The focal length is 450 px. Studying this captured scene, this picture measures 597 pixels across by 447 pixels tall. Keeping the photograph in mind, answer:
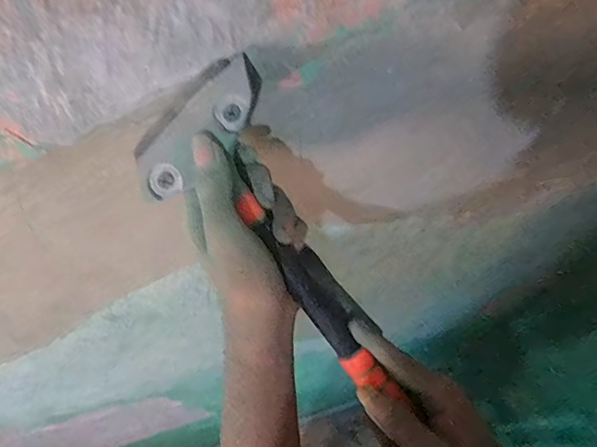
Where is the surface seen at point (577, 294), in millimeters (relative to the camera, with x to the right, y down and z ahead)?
(483, 124, 814)

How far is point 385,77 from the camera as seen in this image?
334 mm

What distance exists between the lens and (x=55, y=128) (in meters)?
0.28

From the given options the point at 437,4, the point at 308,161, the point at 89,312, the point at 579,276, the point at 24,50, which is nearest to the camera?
the point at 24,50

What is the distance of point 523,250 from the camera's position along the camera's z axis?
0.79m

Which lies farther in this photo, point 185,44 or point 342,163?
point 342,163

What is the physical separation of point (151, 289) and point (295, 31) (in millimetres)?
321

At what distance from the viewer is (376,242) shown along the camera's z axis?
0.59 m

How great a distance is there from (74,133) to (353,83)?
0.629 feet

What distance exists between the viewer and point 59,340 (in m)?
0.51

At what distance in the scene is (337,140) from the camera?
1.248 ft

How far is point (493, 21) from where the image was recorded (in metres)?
0.33

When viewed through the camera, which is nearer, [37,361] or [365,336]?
[365,336]

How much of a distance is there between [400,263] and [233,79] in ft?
1.54

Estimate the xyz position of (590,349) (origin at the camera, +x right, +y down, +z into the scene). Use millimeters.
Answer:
(537, 234, 863)

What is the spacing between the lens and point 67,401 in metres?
0.67

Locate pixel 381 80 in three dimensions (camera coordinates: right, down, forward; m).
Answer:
(0.060, -0.104, 0.334)

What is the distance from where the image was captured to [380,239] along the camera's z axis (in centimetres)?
58.6

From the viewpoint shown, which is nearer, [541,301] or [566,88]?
[566,88]

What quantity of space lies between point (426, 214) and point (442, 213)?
2.6cm

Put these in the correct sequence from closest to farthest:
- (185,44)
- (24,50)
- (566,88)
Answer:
1. (24,50)
2. (185,44)
3. (566,88)

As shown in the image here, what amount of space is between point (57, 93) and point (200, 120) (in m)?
0.08

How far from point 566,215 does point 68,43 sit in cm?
73.1
